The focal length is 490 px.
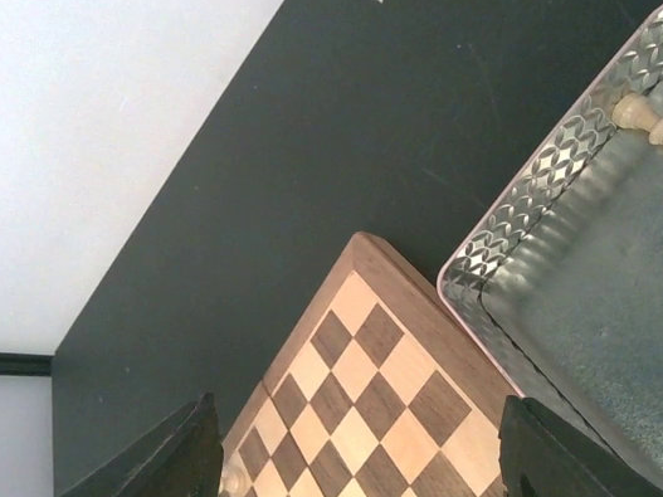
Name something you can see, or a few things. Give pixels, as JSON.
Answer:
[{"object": "clear tray", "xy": [540, 205]}]

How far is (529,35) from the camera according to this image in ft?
1.00

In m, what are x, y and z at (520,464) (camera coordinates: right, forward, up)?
(0.033, 0.083, -0.037)

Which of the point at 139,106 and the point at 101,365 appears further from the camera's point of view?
the point at 101,365

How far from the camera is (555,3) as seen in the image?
296mm

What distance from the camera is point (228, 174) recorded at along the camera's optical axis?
0.54 metres

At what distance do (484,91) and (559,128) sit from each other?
103 mm

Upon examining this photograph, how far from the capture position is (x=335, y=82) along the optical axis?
43.9cm

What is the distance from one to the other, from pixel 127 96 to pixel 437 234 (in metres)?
0.45

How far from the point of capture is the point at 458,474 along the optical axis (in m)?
0.25

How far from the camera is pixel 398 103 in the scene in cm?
37.6

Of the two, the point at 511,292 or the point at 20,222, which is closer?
the point at 511,292

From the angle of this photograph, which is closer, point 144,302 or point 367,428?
point 367,428

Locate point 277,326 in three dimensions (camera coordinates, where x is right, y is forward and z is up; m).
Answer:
(-0.046, 0.425, -0.067)

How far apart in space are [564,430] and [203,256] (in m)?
0.50

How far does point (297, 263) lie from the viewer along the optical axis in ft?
1.39

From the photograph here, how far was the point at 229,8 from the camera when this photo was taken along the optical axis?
0.56 meters

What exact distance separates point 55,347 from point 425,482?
2.814 feet
